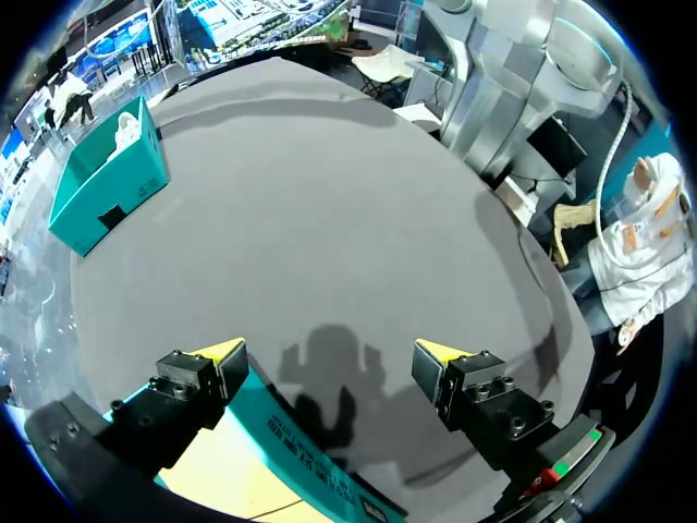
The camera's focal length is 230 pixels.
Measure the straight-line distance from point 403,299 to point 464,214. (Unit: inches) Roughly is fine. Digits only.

9

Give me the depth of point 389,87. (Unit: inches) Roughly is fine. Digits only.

69

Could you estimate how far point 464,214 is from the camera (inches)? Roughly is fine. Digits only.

16

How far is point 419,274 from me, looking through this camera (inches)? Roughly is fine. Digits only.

14

